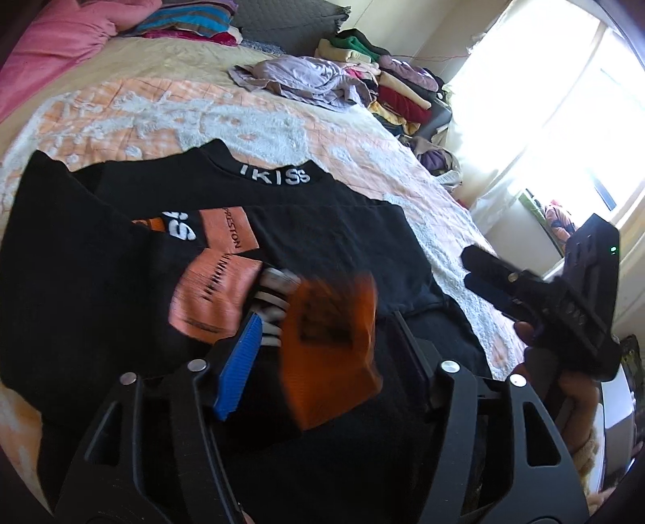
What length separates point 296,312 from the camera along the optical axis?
128 mm

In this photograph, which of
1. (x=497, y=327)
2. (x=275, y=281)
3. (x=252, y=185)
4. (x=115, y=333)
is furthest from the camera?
(x=497, y=327)

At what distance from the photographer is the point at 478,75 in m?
1.247

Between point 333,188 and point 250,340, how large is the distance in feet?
0.806

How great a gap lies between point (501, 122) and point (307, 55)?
1512 millimetres

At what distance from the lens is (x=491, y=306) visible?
34.5 cm

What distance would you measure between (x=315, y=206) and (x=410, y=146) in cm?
152.7

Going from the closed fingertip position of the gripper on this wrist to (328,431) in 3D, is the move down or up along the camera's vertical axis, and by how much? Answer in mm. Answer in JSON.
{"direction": "down", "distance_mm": 67}

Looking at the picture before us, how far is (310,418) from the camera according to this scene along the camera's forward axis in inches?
3.92

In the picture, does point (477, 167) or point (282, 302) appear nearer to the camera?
point (282, 302)

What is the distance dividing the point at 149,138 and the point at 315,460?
0.351 meters

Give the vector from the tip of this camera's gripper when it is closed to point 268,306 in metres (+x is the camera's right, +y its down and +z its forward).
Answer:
(-0.030, -0.007, 0.007)

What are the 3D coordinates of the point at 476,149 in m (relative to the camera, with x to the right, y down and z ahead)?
(1.150, -0.803, 1.467)

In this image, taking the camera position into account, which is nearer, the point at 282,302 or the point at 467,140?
the point at 282,302

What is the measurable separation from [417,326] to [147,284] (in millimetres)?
227

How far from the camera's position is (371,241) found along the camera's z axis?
0.279 metres

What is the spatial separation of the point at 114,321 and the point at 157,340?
2.8 cm

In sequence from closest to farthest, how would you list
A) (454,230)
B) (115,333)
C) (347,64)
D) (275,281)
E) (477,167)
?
1. (115,333)
2. (275,281)
3. (454,230)
4. (347,64)
5. (477,167)

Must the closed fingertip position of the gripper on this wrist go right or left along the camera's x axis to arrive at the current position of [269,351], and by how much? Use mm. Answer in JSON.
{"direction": "left", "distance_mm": 31}

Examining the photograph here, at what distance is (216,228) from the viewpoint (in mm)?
184

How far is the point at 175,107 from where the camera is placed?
0.943 feet

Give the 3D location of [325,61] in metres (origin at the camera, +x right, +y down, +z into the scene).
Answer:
(0.016, -0.757, 0.744)

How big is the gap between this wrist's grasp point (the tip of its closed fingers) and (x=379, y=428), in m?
0.085

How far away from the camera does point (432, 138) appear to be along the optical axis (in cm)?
170.4

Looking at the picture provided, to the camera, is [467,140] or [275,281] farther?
[467,140]

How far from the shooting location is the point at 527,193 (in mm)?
1232

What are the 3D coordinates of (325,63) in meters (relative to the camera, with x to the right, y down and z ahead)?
(0.013, -0.754, 0.749)
